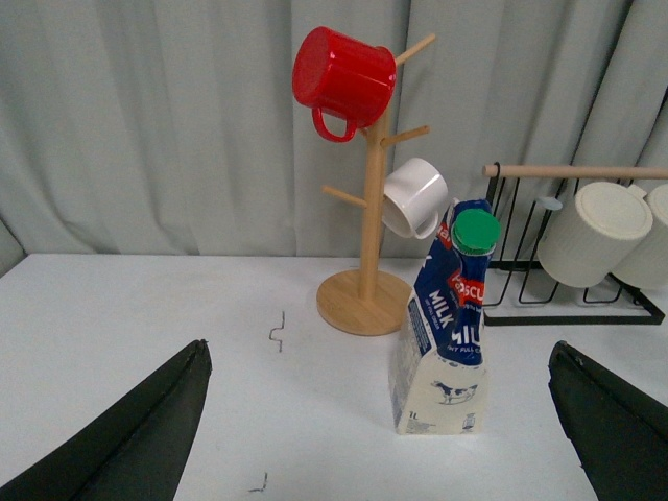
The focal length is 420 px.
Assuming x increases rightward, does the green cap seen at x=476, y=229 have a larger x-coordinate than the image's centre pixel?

yes

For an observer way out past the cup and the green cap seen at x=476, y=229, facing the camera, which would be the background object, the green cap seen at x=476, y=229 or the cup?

the green cap

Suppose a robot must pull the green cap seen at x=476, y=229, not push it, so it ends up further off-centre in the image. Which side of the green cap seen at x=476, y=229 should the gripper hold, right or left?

right

